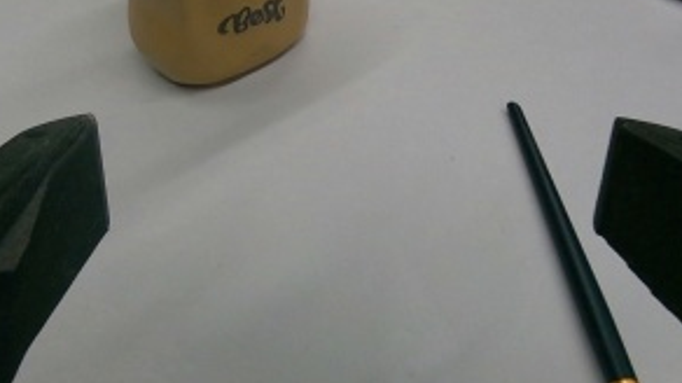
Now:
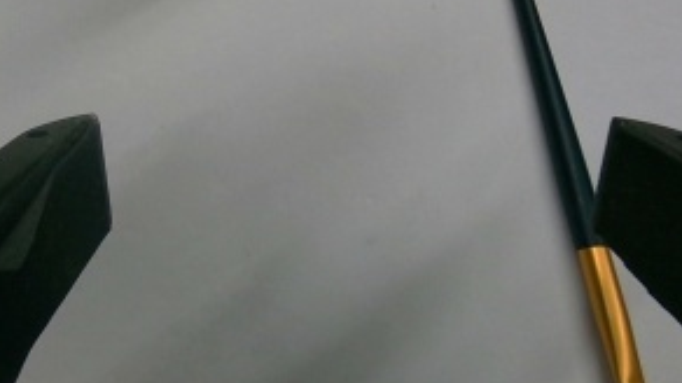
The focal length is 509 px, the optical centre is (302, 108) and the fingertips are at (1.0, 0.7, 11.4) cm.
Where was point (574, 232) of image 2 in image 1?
[603, 366]
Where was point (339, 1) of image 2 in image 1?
[369, 154]
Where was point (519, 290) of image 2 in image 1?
out of view
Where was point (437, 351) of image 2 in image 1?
out of view
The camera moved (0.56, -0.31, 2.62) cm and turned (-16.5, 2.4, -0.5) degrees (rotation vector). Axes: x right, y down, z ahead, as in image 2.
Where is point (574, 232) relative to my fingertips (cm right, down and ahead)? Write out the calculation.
In image 1: (603, 366)
Lens distortion: small
Corrected for the turn = (603, 366) rotated by (16.5, -2.4, 0.5) degrees = (547, 200)
Parallax in y = 200 - 232 = -32 px
Pixels from centre = 200 - 108 = 92 px
Depth = (focal length * move down - pixels from centre * move ahead) / parallax = (509 * (-0.31) - 92 * 2.62) / (-32) = (-157.79 - 241.04) / (-32) = -398.83 / (-32) = 12.5 cm
Right of the camera = (x - centre x) * depth / focal length = (574 - 302) * 12.5 / 509 = 6.7 cm
Down from the camera = (y - centre y) * depth / focal length = (232 - 108) * 12.5 / 509 = 3.0 cm
From the fingertips = (right, down, depth) - fingertips = (6.7, 3.0, 12.5) - (1.0, 0.7, 11.4) = (5.7, 2.3, 1.1) cm
Between the fingers? no
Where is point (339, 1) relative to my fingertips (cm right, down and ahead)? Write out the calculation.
In image 1: (369, 154)
Lens distortion: small
Corrected for the turn = (369, 154) rotated by (16.5, -2.4, 0.5) degrees = (348, 7)
Parallax in x = 348 - 339 = 9 px, too small to triangulate
Estimated depth ≈ 17.3 cm
Right of the camera = (x - centre x) * depth / focal length = (339 - 302) * 17.3 / 509 = 1.3 cm
Down from the camera = (y - centre y) * depth / focal length = (1 - 108) * 17.3 / 509 = -3.6 cm
From the fingertips = (right, down, depth) - fingertips = (1.3, -3.6, 17.3) - (1.0, 0.7, 11.4) = (0.3, -4.3, 5.9) cm
Between the fingers? no
